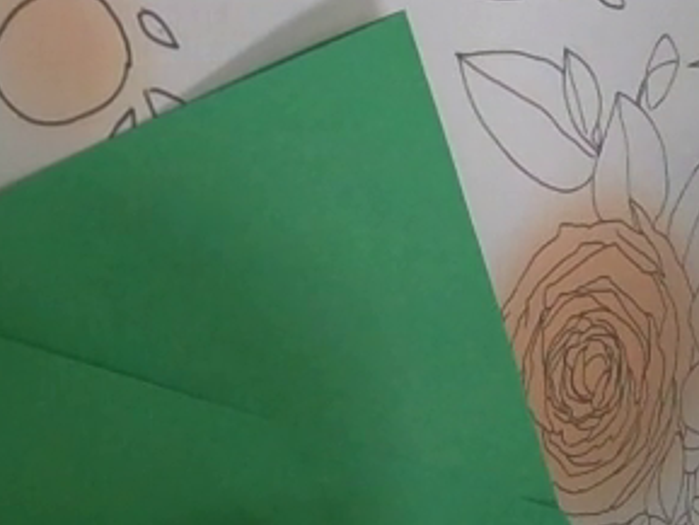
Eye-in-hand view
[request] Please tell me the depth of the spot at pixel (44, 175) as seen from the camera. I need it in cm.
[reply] 7.8 centimeters
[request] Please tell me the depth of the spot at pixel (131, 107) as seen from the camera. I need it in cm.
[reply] 8.3 centimeters
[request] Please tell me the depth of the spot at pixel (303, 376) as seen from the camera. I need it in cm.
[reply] 9.3 centimeters
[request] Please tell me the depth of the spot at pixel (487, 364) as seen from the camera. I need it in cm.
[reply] 10.7 centimeters
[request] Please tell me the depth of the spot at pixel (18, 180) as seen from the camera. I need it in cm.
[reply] 7.7 centimeters
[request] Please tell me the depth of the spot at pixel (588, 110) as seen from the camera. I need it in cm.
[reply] 11.9 centimeters
